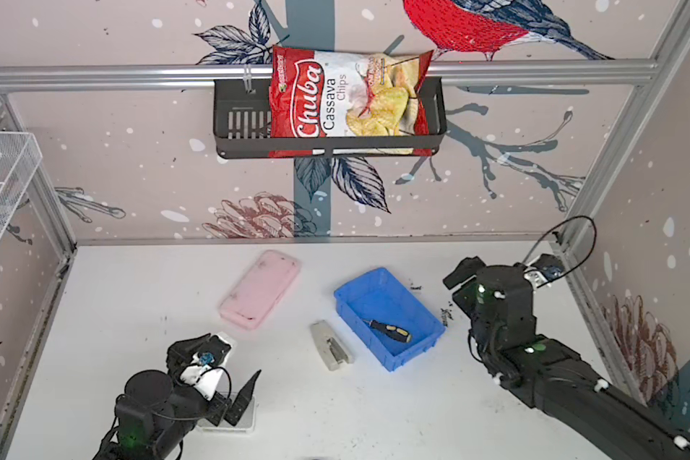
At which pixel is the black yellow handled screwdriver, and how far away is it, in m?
(399, 333), 1.036 m
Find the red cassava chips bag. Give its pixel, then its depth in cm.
(316, 92), 89.1 cm
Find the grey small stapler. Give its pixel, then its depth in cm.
(333, 354), 100.2 cm
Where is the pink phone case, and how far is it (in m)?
(257, 287), 1.131 m
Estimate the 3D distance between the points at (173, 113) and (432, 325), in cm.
65.0
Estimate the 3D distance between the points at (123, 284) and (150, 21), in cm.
54.1
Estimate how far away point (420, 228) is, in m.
1.254
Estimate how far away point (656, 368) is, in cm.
97.9
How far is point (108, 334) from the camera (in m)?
1.077
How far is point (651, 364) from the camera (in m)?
0.997
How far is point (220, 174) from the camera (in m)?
1.139
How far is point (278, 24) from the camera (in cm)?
91.3
